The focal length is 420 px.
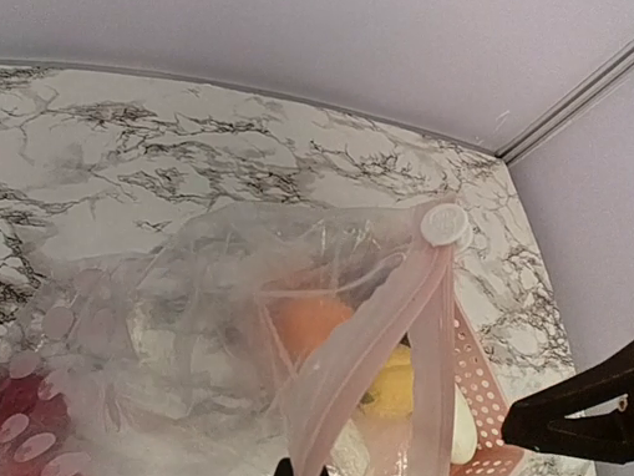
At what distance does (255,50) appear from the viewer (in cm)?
50.9

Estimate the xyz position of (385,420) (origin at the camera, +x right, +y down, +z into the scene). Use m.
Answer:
(0.065, 0.167, 0.360)

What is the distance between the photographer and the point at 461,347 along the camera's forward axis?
0.422 meters

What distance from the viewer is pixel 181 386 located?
0.333m

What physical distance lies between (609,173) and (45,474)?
89.0 cm

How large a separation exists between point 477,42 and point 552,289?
1.544 ft

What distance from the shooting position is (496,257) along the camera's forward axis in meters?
0.637

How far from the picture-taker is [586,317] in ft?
2.143

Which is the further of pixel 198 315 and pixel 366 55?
pixel 366 55

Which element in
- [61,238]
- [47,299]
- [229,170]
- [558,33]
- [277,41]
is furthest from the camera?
[558,33]

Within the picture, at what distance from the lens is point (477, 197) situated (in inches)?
27.08

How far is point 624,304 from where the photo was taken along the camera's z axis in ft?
1.934

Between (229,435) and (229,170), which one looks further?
(229,170)

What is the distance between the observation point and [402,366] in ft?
1.182

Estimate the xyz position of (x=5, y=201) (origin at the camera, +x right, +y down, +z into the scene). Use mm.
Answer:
(-295, -38, 324)

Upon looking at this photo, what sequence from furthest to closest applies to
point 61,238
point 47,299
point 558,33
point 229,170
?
point 558,33 → point 229,170 → point 61,238 → point 47,299

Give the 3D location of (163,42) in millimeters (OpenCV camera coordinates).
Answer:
(-188, -245, 463)

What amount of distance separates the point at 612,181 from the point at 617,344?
0.288 m

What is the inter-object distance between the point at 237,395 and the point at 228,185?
22.5cm

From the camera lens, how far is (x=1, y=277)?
0.295 meters

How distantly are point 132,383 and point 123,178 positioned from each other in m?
0.205

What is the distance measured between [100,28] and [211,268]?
32.3 cm
